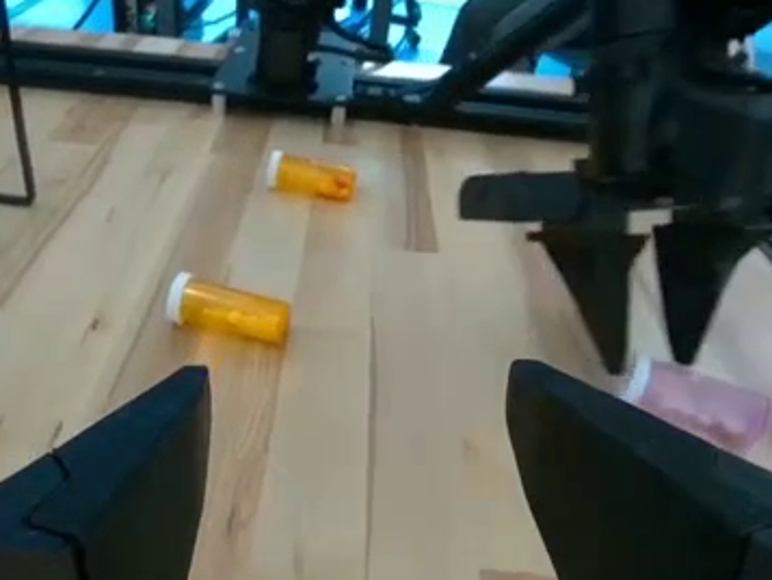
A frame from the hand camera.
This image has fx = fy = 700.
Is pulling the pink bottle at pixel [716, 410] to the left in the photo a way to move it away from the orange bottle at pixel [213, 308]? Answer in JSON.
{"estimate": "no"}
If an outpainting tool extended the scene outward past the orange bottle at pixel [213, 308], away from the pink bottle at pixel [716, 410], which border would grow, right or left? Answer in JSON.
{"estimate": "left"}
